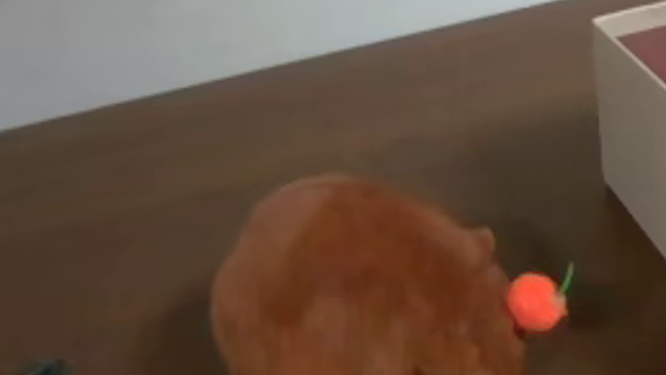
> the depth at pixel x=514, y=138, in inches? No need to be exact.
19 in
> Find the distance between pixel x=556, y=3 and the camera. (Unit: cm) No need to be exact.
62 cm
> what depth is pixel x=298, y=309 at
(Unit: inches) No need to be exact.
12 in
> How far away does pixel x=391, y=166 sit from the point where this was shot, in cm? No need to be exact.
48 cm
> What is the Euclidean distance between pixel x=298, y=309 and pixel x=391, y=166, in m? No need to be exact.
0.19 m
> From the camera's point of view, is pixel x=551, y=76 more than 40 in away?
no
